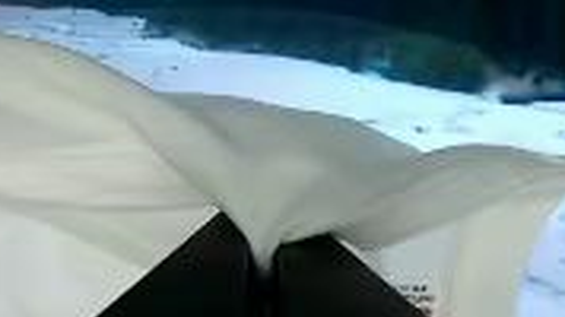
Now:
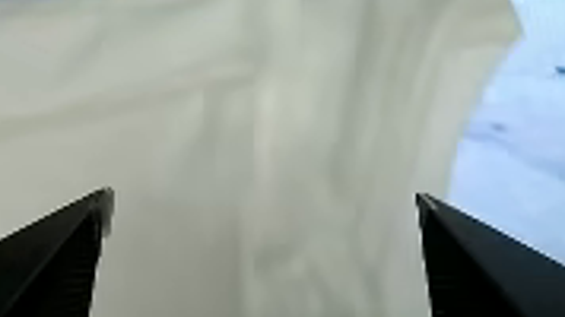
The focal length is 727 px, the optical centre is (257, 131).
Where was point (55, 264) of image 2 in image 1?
on the gripper
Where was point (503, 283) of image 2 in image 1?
on the gripper
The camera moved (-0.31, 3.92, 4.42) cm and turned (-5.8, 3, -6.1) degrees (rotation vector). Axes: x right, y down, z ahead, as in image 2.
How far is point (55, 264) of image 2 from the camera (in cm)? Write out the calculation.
Match in image 1: it moves with the camera, so can't triangulate
Depth by eye ≈ 8.8 cm
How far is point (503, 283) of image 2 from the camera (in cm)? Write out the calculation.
Match in image 1: it moves with the camera, so can't triangulate
Depth by eye ≈ 7.8 cm
